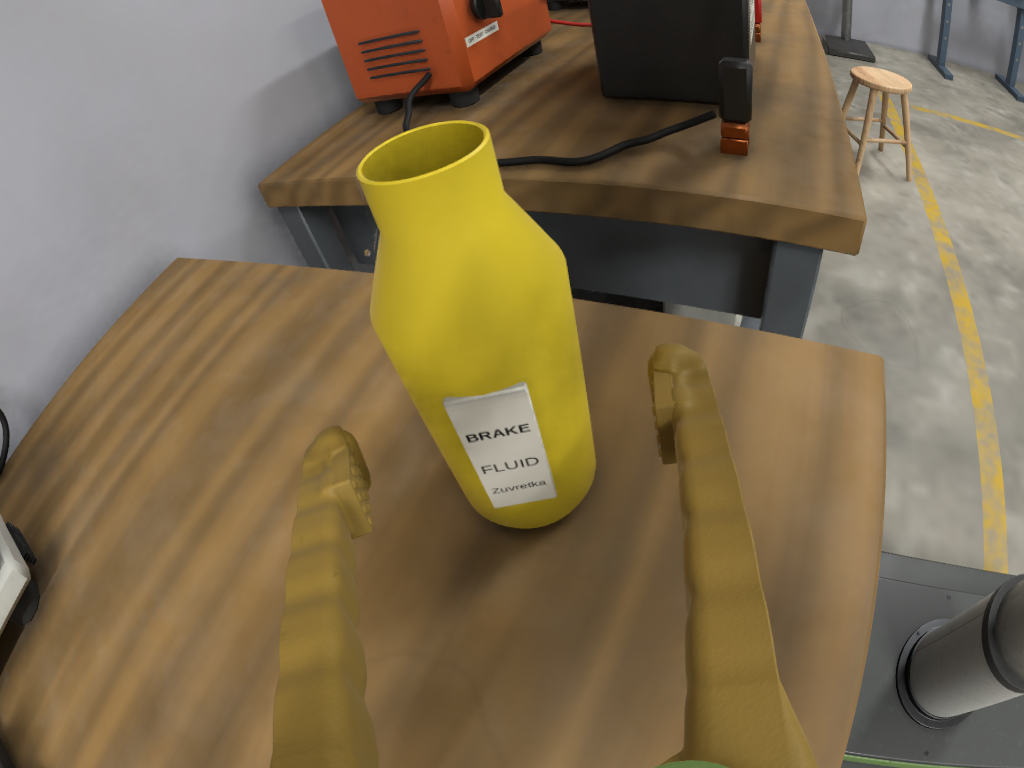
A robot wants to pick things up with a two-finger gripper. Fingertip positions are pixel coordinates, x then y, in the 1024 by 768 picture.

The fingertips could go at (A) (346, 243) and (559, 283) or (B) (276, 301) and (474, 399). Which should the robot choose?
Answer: A

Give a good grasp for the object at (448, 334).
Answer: [[343, 293], [571, 217]]

